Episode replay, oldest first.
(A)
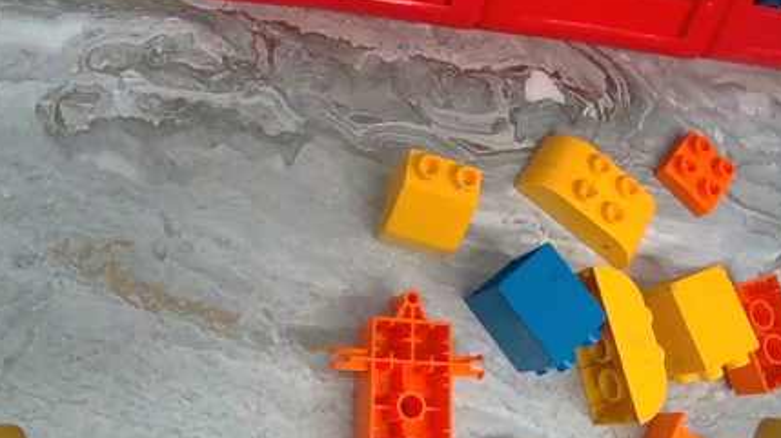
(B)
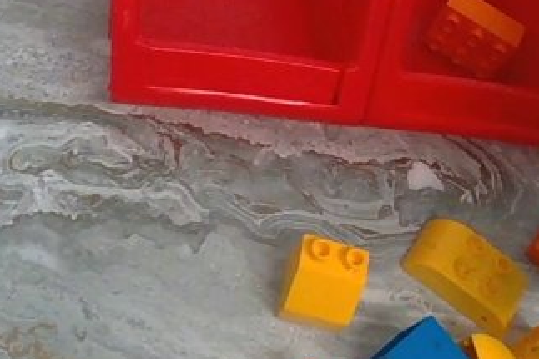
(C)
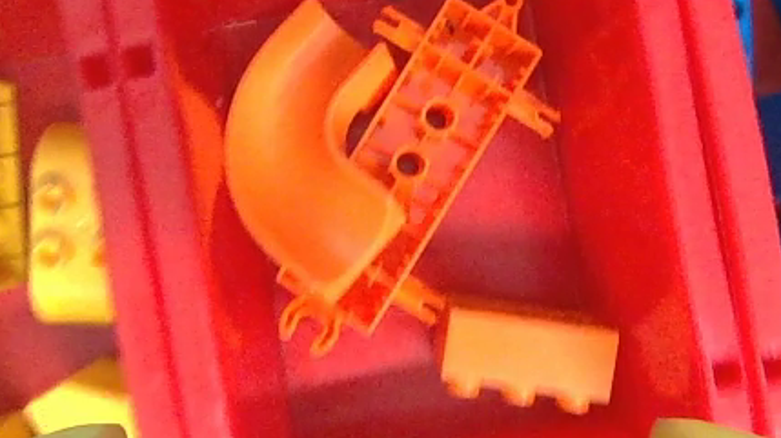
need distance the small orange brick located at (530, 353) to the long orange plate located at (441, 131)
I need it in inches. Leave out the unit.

2.6

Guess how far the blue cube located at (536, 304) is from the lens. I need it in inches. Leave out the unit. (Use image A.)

10.9

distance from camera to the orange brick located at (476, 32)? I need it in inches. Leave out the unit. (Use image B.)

14.3

